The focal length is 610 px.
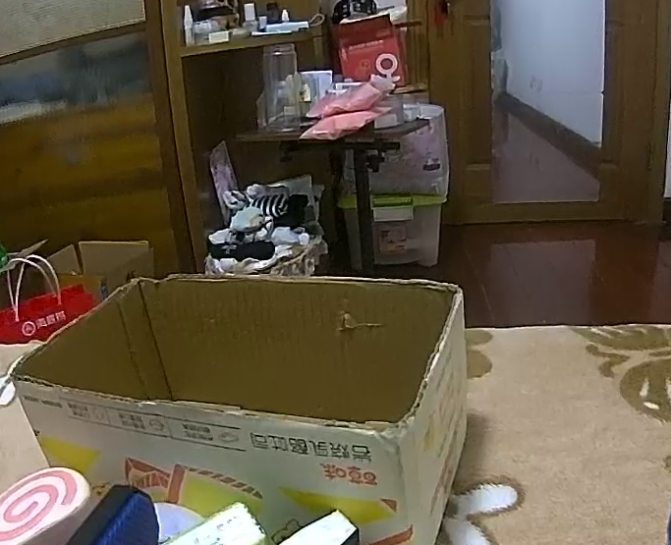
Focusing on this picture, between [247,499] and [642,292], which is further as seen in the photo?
[642,292]

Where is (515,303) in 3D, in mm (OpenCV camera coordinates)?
(474, 81, 1552)

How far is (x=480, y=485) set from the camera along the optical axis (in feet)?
1.130

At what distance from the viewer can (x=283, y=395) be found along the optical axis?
1.416 ft

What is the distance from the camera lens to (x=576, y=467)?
1.122 ft

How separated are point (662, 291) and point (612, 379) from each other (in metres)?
1.344

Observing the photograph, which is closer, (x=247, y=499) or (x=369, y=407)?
(x=247, y=499)

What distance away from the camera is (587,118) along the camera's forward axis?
6.414 ft

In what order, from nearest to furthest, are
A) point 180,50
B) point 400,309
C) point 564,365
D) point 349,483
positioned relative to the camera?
1. point 349,483
2. point 400,309
3. point 564,365
4. point 180,50

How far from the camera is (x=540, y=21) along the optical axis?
184.4cm

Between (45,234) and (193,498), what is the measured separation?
1.534 m

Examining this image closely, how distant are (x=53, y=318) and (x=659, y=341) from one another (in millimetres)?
1024

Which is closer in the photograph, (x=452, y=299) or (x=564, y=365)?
(x=452, y=299)

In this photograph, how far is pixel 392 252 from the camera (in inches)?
67.28

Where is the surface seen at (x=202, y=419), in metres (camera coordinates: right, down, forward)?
(-0.062, 0.066, 0.268)

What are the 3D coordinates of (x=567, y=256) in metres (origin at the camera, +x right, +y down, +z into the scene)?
(0.727, -0.056, 1.813)

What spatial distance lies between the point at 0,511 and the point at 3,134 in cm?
152.7

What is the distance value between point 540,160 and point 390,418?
184.5cm

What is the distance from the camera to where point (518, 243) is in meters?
1.937

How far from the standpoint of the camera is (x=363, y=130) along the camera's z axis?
4.038 feet

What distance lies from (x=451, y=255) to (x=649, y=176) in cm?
82.1

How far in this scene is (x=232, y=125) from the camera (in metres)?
1.603

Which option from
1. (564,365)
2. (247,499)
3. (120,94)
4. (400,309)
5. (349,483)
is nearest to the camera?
(349,483)
